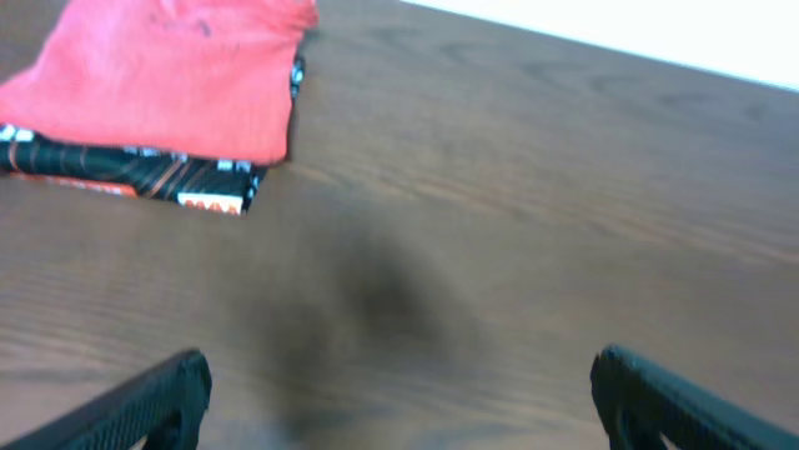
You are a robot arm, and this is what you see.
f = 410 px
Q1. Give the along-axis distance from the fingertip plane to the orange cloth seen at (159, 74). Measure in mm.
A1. The orange cloth seen at (159, 74): 266 mm.

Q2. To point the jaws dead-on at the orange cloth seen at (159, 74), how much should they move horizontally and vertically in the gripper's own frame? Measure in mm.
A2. Move the gripper 192 mm left and 40 mm up.

